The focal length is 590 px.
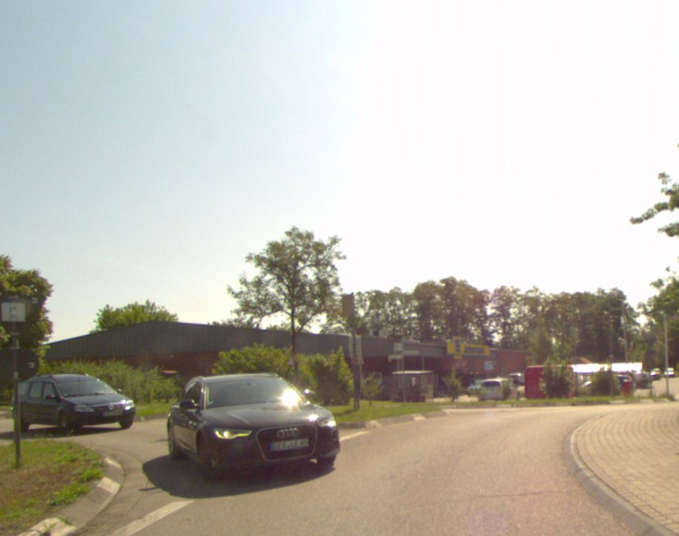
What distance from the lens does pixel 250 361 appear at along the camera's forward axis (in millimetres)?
36379

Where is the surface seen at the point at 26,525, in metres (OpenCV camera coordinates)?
(-3.26, 2.84, 7.14)

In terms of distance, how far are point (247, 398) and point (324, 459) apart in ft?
7.35

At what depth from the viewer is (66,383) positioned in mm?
19098

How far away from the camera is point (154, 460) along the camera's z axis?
480 inches

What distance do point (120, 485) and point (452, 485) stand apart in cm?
545

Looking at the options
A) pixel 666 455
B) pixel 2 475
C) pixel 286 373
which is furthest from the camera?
pixel 286 373

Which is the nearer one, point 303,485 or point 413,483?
point 413,483

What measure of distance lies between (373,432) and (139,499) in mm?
6086

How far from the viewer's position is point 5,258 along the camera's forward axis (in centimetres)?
5550

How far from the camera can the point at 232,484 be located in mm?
8917

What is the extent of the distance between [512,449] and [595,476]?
3190 mm

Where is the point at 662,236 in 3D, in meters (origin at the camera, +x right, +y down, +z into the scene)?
(6.75, -0.78, 11.47)

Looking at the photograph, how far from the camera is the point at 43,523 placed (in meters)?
7.11

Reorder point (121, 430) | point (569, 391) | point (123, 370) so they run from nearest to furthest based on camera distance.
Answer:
1. point (121, 430)
2. point (569, 391)
3. point (123, 370)

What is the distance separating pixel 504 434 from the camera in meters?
11.4

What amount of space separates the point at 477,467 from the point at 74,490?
17.6 ft

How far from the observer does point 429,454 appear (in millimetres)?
9812

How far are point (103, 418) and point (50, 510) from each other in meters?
10.5

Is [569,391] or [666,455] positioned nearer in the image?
[666,455]

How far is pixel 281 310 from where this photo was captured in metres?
17.6

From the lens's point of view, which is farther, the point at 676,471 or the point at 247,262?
the point at 247,262

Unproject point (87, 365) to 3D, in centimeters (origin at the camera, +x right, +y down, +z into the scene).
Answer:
(-1802, 777, 5054)
